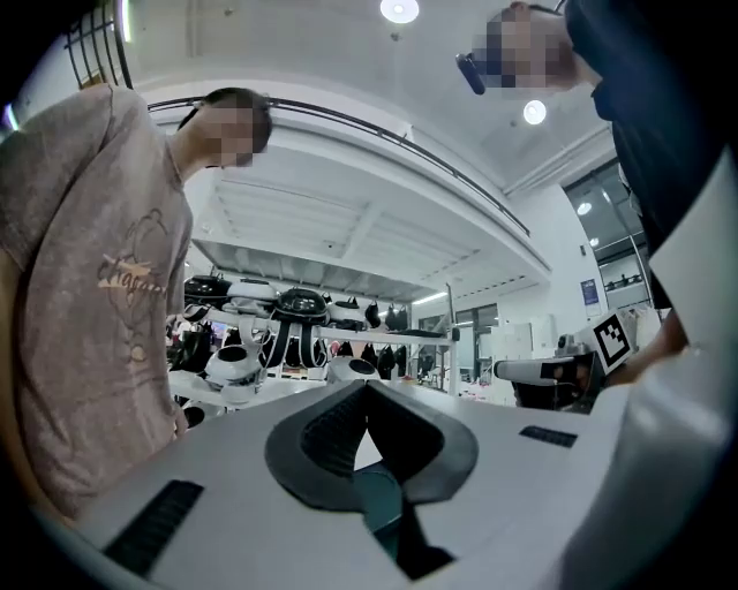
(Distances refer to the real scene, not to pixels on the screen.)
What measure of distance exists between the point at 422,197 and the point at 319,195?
42.16 inches

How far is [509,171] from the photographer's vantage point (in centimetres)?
296.6

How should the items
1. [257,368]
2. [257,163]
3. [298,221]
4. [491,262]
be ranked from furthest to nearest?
1. [491,262]
2. [298,221]
3. [257,163]
4. [257,368]

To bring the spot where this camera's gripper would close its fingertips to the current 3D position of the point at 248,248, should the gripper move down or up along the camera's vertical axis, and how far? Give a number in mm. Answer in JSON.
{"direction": "up", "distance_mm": 318}

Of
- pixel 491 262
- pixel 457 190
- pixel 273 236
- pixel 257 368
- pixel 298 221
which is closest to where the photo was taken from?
pixel 257 368

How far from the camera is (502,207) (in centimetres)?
264.4

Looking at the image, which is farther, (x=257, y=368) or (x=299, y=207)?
(x=299, y=207)

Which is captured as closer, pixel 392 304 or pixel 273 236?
pixel 392 304

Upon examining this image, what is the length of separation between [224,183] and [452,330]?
2685 millimetres

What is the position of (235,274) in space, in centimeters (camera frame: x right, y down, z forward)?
(-110.0, -17.2, 125.1)

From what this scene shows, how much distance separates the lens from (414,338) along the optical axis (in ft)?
3.665

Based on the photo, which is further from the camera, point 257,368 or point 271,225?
point 271,225

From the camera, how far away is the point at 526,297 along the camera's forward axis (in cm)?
308.3

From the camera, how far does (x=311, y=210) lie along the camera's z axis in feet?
6.344

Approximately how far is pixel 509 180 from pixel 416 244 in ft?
11.754

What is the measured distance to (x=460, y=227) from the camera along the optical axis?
1.723m

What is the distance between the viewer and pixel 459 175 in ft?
7.234

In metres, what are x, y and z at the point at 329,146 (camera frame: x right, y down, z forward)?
(-0.299, -1.169, 1.107)

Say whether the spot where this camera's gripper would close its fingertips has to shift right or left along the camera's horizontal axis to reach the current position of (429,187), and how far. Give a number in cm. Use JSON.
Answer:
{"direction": "right", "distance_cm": 57.7}

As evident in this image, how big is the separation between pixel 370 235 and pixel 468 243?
1.485 metres

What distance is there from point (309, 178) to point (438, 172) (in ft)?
4.071

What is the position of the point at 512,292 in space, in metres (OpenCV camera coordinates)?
(3.452, -0.077, 3.443)

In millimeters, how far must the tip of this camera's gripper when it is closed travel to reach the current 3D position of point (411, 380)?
1641

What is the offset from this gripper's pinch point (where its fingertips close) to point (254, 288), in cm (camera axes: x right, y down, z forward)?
(-60.5, -8.9, 71.5)

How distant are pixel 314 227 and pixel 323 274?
4.460 ft

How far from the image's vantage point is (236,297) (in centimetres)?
75.9

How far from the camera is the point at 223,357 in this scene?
0.760m
